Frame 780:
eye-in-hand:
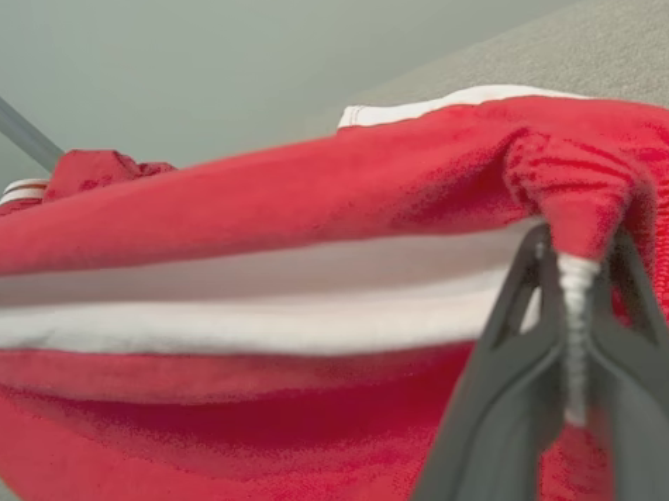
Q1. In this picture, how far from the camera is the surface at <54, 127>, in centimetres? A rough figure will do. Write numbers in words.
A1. One hundred eighteen centimetres

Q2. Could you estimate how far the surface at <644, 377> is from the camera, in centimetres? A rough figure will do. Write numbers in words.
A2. Seven centimetres

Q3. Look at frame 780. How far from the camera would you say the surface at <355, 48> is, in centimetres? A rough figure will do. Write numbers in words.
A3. Eighty-six centimetres

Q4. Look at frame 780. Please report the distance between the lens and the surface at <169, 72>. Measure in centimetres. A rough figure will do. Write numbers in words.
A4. One hundred one centimetres

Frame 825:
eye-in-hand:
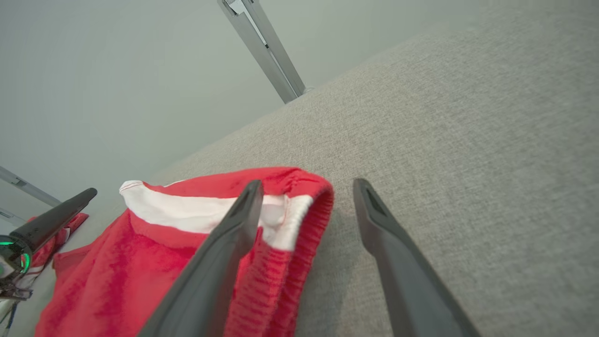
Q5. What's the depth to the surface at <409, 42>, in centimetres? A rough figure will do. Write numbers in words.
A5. Twenty-five centimetres

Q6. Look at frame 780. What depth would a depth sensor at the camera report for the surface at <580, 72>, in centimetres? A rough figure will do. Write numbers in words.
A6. Thirty centimetres

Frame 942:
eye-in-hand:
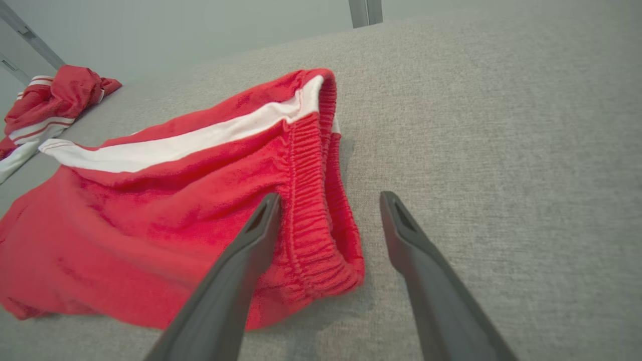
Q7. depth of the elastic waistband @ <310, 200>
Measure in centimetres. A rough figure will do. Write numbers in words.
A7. Ten centimetres

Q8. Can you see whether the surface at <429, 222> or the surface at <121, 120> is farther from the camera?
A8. The surface at <121, 120>

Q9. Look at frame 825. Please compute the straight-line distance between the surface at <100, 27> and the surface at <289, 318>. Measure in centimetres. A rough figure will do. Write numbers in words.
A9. Seventy-two centimetres

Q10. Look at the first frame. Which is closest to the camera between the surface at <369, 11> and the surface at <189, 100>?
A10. The surface at <369, 11>

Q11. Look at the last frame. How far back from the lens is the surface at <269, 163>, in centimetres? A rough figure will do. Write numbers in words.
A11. Thirteen centimetres

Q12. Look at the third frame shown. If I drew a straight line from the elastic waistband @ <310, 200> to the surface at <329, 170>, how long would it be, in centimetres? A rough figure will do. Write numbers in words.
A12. Three centimetres

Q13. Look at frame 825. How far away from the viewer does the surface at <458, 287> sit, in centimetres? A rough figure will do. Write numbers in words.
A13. Eight centimetres

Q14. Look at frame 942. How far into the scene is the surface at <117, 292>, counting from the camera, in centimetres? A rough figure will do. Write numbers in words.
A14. Thirteen centimetres

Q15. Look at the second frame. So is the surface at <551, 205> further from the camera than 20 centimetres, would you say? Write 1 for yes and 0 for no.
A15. 0

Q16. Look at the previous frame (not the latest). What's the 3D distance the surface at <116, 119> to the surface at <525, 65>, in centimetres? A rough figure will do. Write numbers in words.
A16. Eighty-five centimetres

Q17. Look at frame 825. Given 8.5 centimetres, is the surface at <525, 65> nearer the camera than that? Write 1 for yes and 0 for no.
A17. 0

